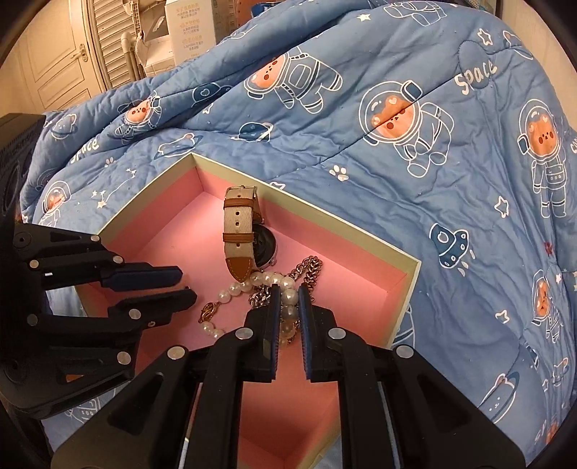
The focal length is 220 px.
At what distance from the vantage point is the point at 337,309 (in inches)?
5.77

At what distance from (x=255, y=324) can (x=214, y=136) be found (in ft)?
0.820

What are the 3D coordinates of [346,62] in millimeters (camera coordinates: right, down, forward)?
(57, -167, 165)

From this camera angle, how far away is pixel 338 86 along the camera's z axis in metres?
0.185

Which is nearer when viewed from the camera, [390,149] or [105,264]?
[105,264]

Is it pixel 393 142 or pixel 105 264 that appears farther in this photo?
pixel 393 142

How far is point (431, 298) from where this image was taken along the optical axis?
0.145m

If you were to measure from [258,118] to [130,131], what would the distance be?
0.195m

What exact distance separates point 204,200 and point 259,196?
0.074m

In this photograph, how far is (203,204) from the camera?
0.201m

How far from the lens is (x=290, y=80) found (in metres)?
0.193

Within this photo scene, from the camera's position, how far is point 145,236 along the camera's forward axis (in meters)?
0.169

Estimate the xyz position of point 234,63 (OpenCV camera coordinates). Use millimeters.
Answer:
(-68, -216, 217)

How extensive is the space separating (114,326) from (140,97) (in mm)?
333

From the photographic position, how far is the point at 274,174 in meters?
0.221

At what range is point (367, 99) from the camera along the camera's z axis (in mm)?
183

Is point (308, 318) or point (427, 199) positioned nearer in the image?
point (308, 318)

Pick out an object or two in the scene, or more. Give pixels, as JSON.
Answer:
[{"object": "pearl bracelet", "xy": [290, 297]}]
